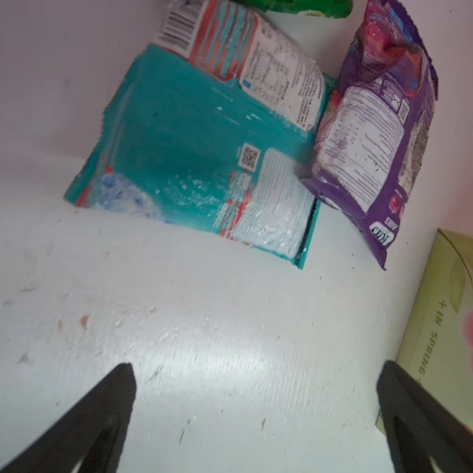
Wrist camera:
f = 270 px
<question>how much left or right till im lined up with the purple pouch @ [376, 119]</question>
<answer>Right by 79 millimetres.</answer>
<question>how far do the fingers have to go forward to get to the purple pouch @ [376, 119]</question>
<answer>119 millimetres.</answer>
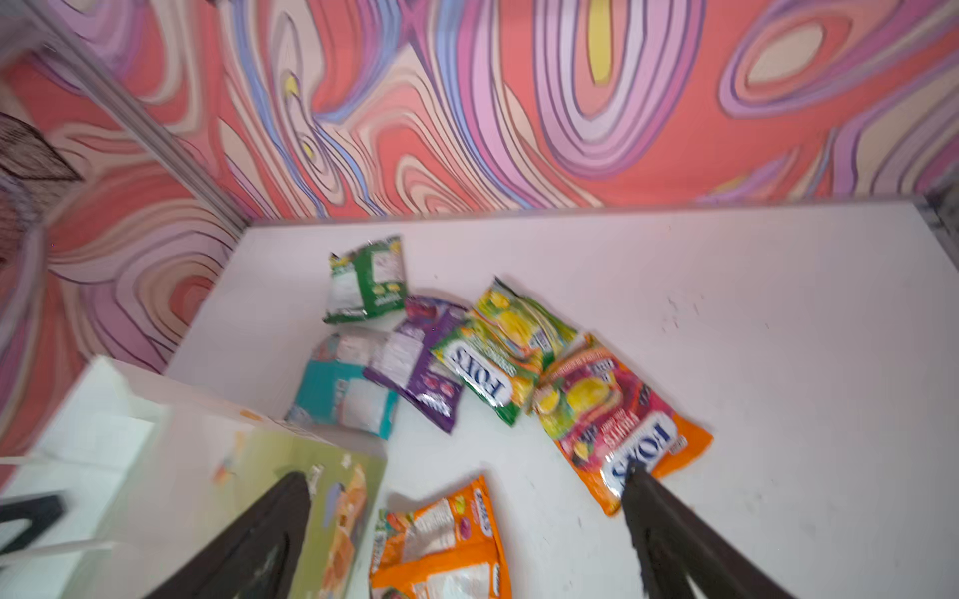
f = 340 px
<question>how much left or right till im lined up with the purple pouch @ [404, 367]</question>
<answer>Left by 79 millimetres.</answer>
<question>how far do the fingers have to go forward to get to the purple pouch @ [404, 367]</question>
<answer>293 millimetres.</answer>
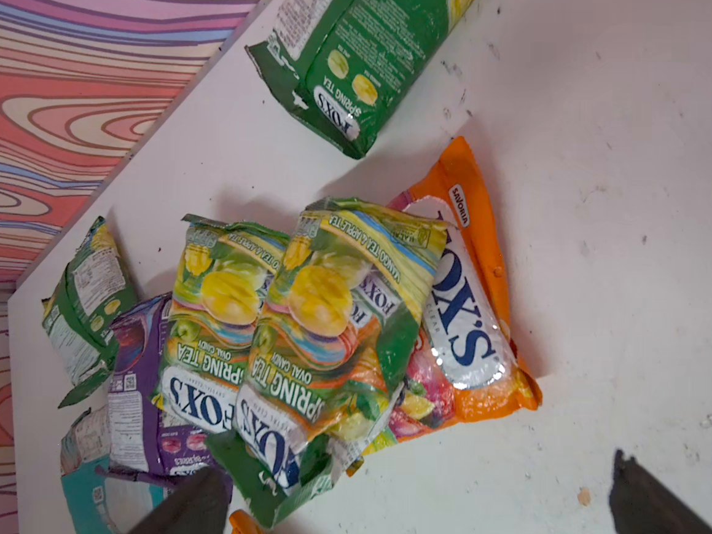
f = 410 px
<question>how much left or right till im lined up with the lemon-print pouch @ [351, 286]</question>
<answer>Left by 34 millimetres.</answer>
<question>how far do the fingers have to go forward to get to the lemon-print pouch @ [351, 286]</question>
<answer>120 millimetres.</answer>
